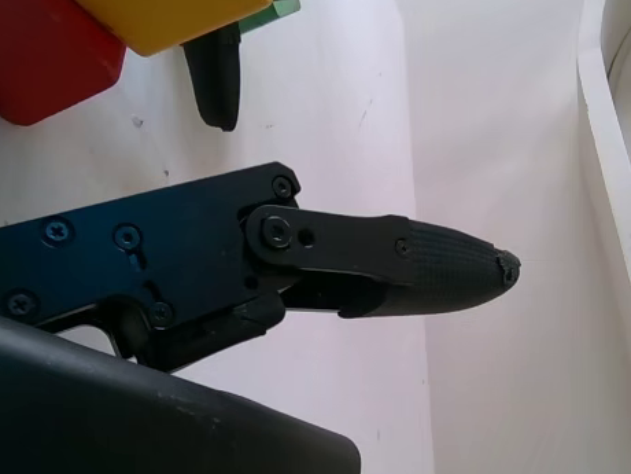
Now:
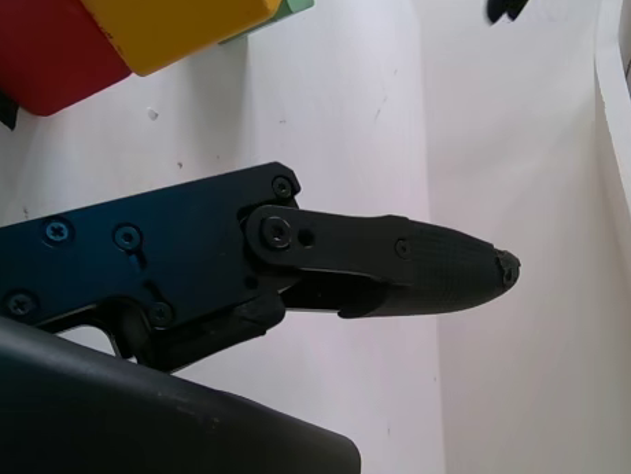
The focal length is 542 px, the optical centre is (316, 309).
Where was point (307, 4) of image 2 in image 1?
[294, 8]
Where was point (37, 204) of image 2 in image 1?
[18, 214]
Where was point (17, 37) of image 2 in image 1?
out of view
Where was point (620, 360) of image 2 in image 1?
[605, 361]
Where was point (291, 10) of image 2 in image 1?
[278, 14]
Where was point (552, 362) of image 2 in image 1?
[538, 362]
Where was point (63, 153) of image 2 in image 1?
[45, 163]
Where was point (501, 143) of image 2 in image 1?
[486, 145]
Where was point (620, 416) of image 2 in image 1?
[606, 417]
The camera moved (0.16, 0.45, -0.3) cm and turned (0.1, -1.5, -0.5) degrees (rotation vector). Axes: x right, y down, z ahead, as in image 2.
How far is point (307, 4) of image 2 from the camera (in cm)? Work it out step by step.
Same point in image 1: (294, 8)
Lens distortion: small
With the camera's turn undone = (294, 8) rotated by (-0.1, 1.5, 0.5) degrees = (311, 9)
Disparity in y = 9 - 4 = 5 px, too small to triangulate
Depth ≈ 28.6 cm
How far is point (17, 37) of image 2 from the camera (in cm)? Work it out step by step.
Same point in image 1: out of view, so can't triangulate
Depth ≈ 15.6 cm
